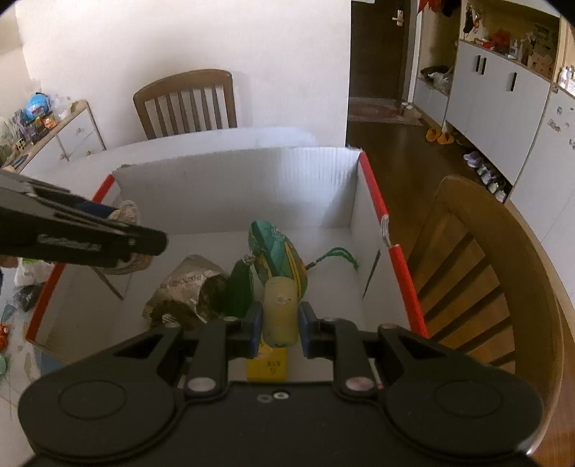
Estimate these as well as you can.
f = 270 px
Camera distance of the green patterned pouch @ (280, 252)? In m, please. 0.228 m
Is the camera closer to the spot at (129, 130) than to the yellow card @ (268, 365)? No
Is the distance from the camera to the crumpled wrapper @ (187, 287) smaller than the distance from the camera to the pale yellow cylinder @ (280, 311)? No
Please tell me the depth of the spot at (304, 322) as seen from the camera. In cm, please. 10.9 cm
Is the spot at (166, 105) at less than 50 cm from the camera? No
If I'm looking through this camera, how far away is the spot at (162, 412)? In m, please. 0.044 m
